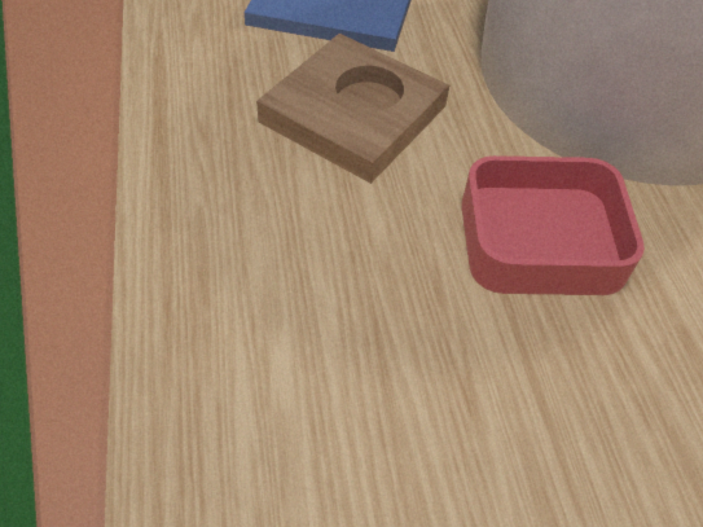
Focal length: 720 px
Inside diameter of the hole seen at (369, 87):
3.4 centimeters
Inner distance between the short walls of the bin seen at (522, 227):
6.2 centimeters
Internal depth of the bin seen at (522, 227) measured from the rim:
1.8 centimeters
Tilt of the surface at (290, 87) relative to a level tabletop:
0°
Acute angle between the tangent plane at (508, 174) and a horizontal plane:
90°
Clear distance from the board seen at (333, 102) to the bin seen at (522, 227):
3.9 centimeters
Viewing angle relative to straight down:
37°
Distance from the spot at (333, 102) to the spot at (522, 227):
10.8 centimeters
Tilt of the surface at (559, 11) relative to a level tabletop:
89°
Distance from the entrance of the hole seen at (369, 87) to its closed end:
1.1 centimeters
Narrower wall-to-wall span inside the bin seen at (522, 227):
5.5 centimeters
